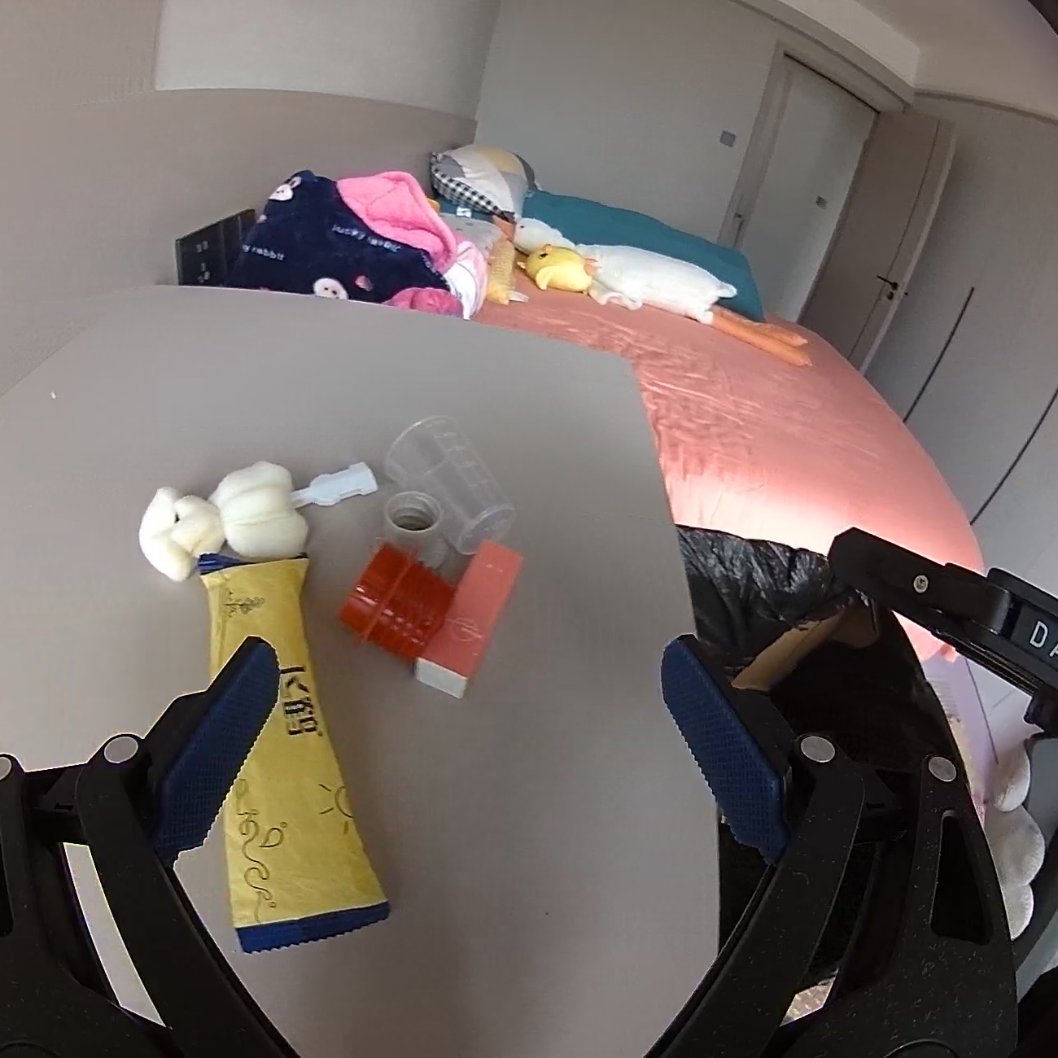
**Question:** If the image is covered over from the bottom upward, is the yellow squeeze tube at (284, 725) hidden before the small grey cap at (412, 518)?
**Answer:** yes

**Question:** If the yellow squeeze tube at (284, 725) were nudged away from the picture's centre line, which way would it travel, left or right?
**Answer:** left

